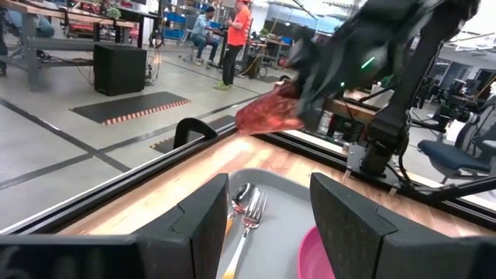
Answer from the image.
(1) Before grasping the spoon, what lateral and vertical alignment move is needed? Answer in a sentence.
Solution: Move 0.021 meters left and 0.169 meters down.
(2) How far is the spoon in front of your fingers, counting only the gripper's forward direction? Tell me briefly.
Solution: Around 0.266 meters to go.
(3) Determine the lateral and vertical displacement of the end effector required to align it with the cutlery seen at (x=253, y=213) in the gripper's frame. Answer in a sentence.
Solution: You'd move 0.005 meters left and 0.182 meters down.
